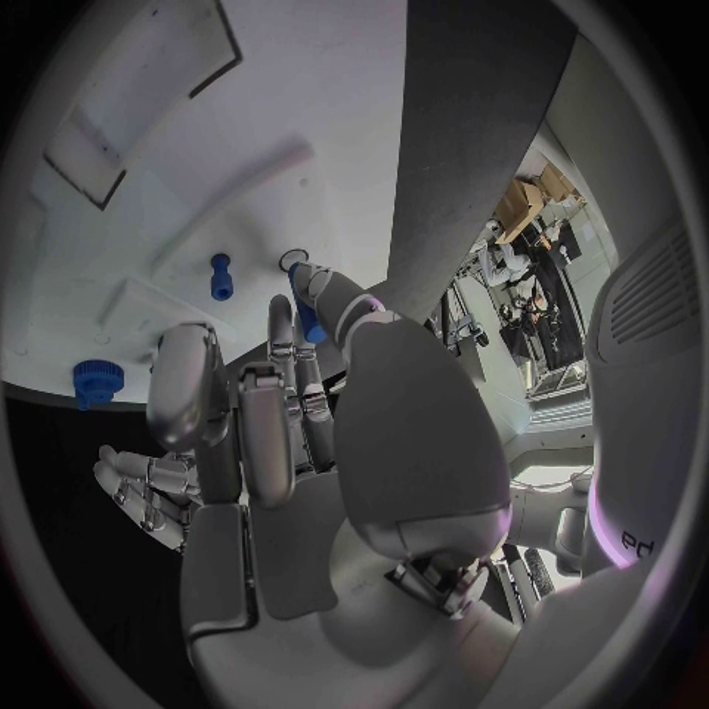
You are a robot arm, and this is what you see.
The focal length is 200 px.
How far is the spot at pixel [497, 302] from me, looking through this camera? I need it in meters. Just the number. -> 2.511
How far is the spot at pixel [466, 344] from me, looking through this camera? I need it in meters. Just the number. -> 1.376
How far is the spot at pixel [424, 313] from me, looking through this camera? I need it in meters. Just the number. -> 0.456
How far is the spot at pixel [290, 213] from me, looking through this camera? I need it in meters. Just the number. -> 0.099
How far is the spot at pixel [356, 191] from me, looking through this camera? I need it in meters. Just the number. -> 0.110
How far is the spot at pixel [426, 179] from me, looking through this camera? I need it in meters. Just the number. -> 0.123
